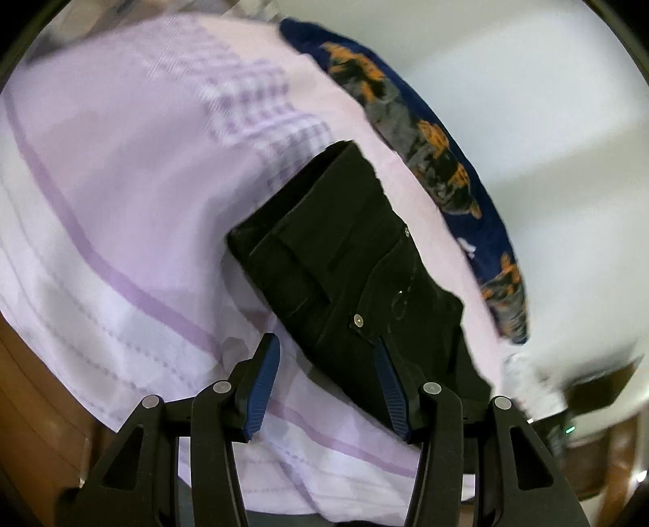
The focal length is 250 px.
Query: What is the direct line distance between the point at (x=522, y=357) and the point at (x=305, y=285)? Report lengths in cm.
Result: 127.6 centimetres
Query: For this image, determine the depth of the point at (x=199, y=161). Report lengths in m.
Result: 0.134 metres
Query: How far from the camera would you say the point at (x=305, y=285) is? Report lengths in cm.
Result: 13.3 centimetres
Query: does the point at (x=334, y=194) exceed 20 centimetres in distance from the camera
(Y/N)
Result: N
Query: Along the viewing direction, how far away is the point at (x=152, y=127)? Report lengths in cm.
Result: 11.5 centimetres
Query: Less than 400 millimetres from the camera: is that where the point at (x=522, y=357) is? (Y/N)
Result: N
